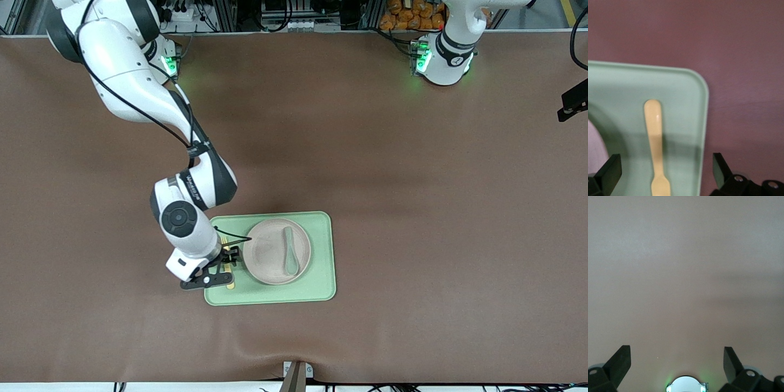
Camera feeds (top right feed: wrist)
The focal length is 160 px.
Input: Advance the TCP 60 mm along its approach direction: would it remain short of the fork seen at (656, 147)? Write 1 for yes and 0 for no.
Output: 0
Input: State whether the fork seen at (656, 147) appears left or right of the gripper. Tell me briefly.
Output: Left.
